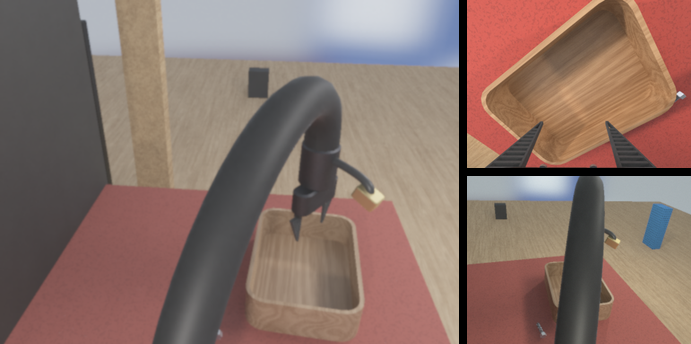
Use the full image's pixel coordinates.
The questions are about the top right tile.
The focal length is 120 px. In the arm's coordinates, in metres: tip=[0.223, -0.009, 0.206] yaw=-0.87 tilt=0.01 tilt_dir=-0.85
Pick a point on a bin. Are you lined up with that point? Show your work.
Bin: pixel (584, 82)
Where the gripper would land: (576, 85)
Error right in the image: about 0.016 m
Error up in the image: about 0.007 m
Image right, in the arm's axes = (cos(yaw), sin(yaw)) = (cos(-0.87), sin(-0.87)) = (0.645, -0.764)
Image up, in the arm's axes = (-sin(yaw), cos(yaw)) = (0.764, 0.645)
Move = error right * image right + error up * image up = 0.016 * (0.645, -0.764) + 0.007 * (0.764, 0.645) = (0.016, -0.008) m
Goal = tip + move = (0.223, -0.009) + (0.016, -0.008) = (0.239, -0.017) m
Distance to move = sqrt(0.016^2 + (-0.008)^2) = 0.018 m
Lined up (within 0.02 m)? 0.018 < 0.02, so yes
